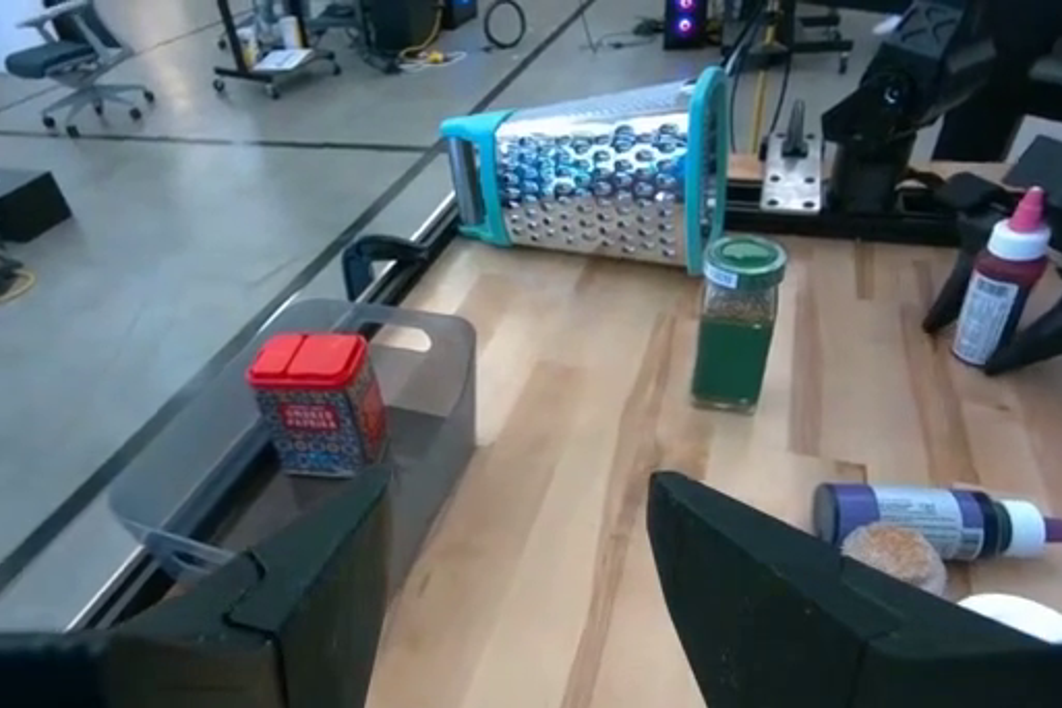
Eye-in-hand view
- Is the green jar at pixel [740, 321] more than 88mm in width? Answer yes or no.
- No
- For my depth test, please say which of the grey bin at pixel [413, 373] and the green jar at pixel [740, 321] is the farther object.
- The grey bin
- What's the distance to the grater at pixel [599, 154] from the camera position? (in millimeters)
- About 528mm
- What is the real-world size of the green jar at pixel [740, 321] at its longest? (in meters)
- About 0.113m
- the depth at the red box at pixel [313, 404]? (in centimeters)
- About 39.3cm
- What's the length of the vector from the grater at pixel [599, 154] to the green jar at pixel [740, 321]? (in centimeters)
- About 20.3cm
